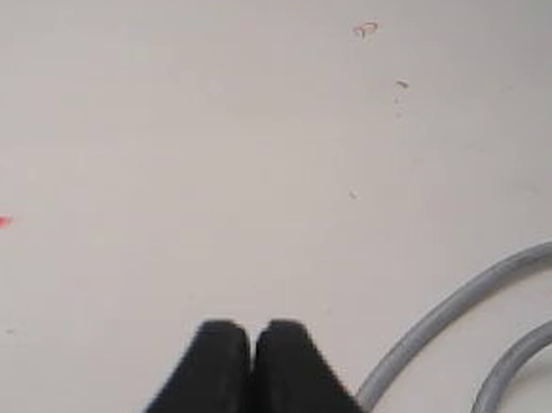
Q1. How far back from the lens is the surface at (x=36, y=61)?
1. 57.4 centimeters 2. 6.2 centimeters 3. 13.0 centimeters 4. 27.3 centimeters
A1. 1

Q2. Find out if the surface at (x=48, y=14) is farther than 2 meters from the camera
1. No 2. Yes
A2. 1

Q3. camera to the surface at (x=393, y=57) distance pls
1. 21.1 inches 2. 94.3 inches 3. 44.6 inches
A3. 1

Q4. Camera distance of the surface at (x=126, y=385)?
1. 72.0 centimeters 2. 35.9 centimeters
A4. 2

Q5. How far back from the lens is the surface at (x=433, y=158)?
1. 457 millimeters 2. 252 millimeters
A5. 1

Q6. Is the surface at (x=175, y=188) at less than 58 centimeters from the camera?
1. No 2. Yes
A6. 2

